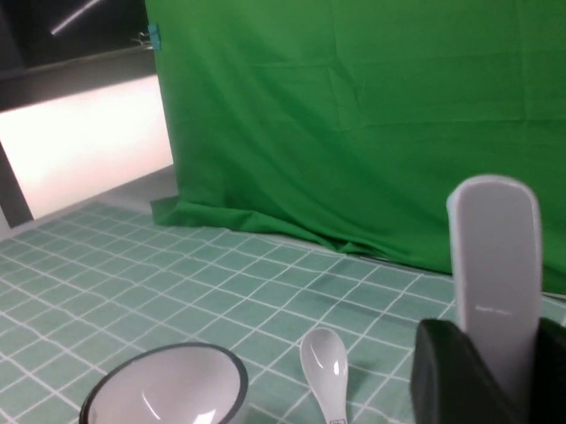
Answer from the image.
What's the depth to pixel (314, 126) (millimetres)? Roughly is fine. ~619 mm.
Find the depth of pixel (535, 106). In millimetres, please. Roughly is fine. ~463 mm.
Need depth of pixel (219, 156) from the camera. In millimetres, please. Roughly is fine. ~746 mm.
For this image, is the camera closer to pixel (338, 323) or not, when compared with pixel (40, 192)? Yes.
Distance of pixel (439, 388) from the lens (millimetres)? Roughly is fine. ~85 mm.
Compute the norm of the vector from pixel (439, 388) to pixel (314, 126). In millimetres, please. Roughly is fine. ~549 mm.
